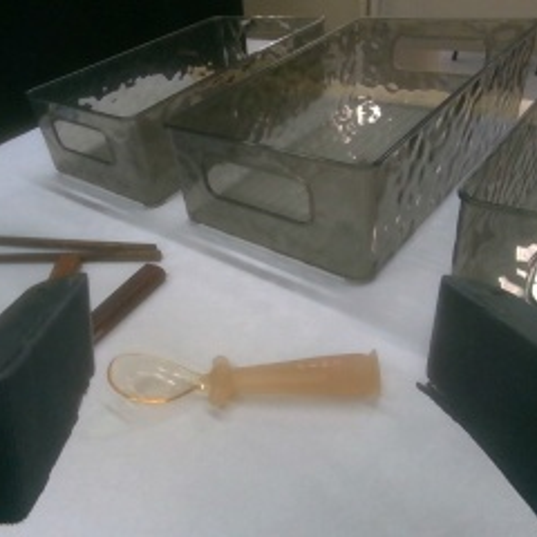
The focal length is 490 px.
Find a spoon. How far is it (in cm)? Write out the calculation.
Location: (153, 381)
Opposite edges: (110, 380), (379, 380)
Size in pixels = 379 - 110 = 269 px
True size ≈ 13.6 cm
Distance from the camera = focal length × true size / size in pixels = 490 × 13.6 / 269 = 24.8 cm
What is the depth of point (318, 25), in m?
0.465
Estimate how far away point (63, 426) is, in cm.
8.4
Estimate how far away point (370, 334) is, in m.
0.254
